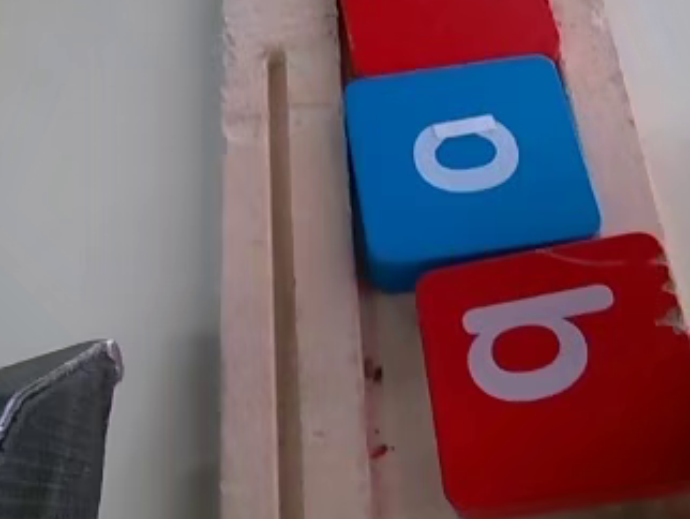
> How far does the camera sit from the spot at x=253, y=35 in metres?
0.138 m
> Estimate how far from the lens the spot at x=624, y=294 is. (in metres)
0.101 m
> Find the real distance, not the image one, between the spot at x=363, y=202 and the spot at x=448, y=322. (in metres)
0.022 m
